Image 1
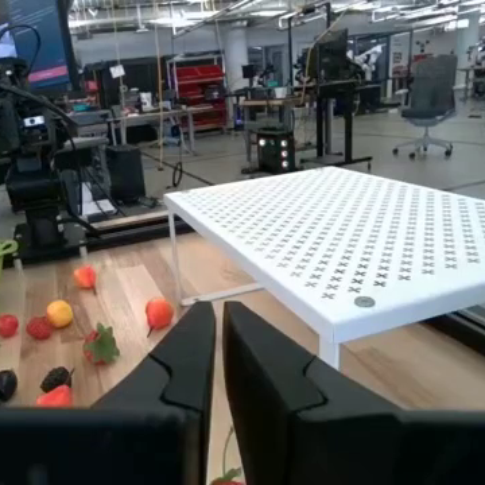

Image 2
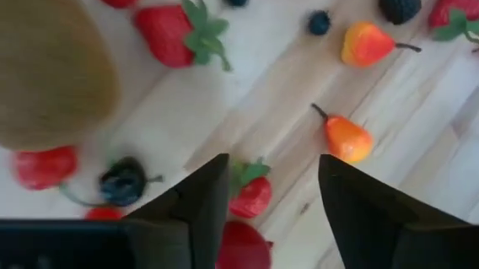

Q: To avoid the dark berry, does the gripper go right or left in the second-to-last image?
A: Right.
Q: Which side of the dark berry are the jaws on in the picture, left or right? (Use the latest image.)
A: Left.
